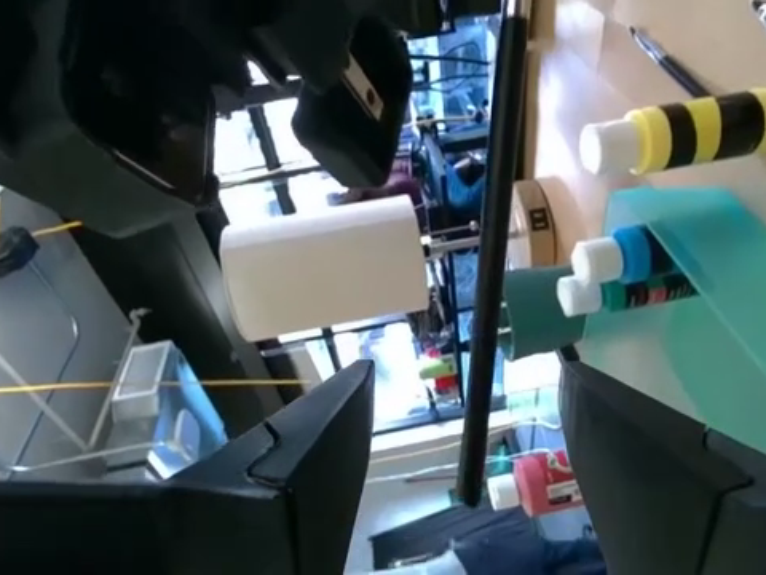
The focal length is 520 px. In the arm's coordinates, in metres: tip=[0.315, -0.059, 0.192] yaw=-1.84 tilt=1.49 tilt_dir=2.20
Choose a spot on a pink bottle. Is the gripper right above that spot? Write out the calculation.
Pink bottle: at (538, 487)
Going straight down, the gripper lands: right of the image
Error right in the image ≈ 0.044 m (as if seen from straight overhead; perspective puts the point's pixel left of the landing spot)
Error up in the image ≈ -0.352 m
Image right, in the arm's axes = (cos(yaw), sin(yaw)) = (cos(-1.84), sin(-1.84)) = (-0.266, -0.964)
Image up, in the arm's axes = (-sin(yaw), cos(yaw)) = (0.964, -0.266)
Move = error right × image right + error up × image up = 0.044 × (-0.266, -0.964) + (-0.352) × (0.964, -0.266) = (-0.351, 0.051) m
New position = tip + move = (0.315, -0.059) + (-0.351, 0.051) = (-0.036, -0.008) m
Length of the move = √((-0.351)² + 0.051²) = 0.355 m
Lined up (within 0.02 m)? 0.355 ≥ 0.02, so no
